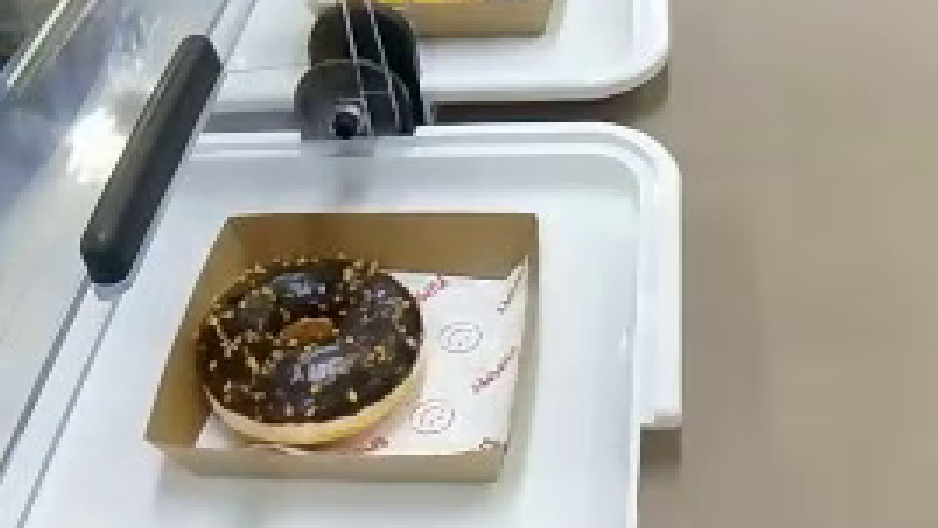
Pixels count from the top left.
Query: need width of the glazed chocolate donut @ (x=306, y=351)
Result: about 8.9 centimeters
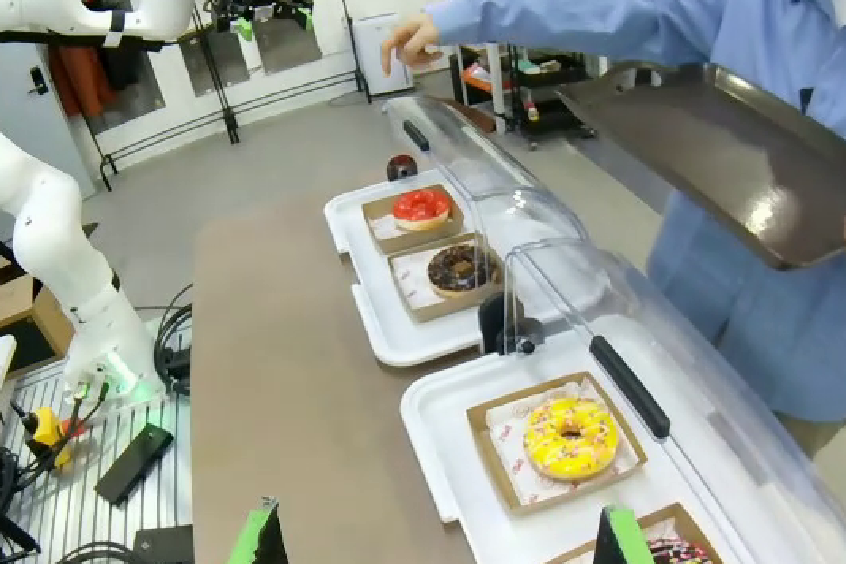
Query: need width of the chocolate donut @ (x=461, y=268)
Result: about 8.9 centimeters
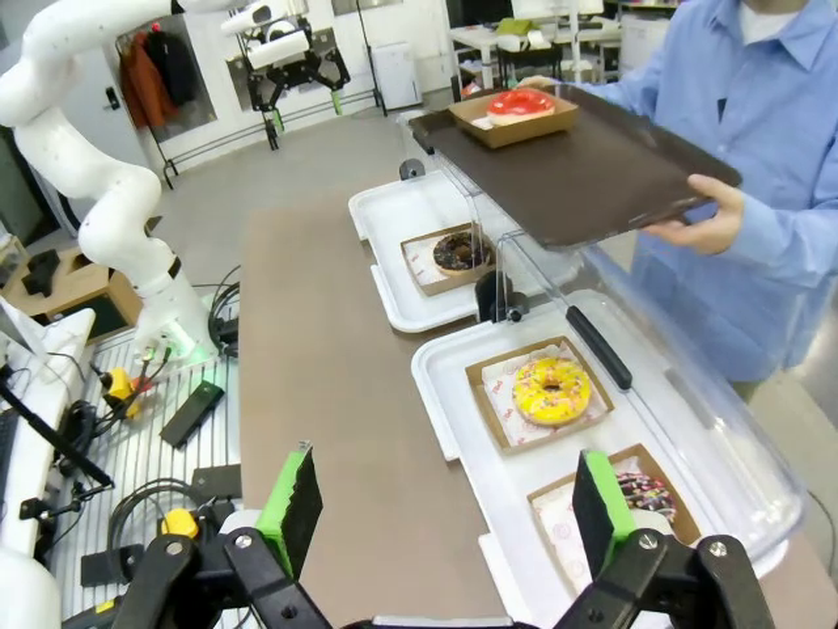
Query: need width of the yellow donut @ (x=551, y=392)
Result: about 9.3 centimeters
